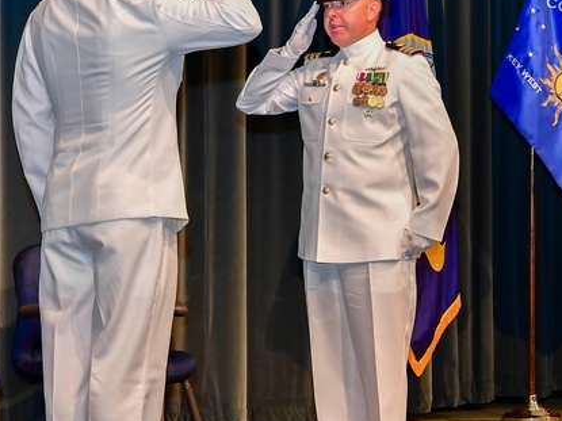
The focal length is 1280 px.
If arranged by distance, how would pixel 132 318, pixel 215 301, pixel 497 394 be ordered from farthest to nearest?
pixel 497 394, pixel 215 301, pixel 132 318

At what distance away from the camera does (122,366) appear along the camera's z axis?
331cm

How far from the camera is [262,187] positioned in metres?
5.59

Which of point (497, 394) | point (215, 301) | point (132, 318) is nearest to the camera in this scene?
point (132, 318)

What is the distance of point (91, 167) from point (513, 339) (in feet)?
11.9

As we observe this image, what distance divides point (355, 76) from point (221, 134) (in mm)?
1272

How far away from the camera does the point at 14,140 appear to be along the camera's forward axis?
4858mm

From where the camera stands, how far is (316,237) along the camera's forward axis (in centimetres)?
413

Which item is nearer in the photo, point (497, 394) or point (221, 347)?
point (221, 347)

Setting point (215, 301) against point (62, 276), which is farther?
point (215, 301)

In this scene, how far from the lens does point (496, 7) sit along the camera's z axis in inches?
256

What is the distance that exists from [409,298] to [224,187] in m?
1.42

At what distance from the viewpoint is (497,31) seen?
651 centimetres

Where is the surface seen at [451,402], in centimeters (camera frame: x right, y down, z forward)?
(81, 91, 617)

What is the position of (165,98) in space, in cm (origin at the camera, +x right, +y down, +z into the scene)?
(-31, -31, 347)

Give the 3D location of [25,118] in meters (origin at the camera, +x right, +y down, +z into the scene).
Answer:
(-0.73, -0.26, 3.62)

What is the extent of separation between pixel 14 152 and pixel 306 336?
158 cm

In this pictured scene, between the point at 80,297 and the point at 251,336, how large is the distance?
2.20m

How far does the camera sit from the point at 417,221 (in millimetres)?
4046

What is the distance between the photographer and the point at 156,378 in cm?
344

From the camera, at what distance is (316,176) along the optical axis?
4.21 metres

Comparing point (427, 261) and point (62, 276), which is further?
point (427, 261)

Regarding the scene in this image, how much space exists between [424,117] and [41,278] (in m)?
1.38
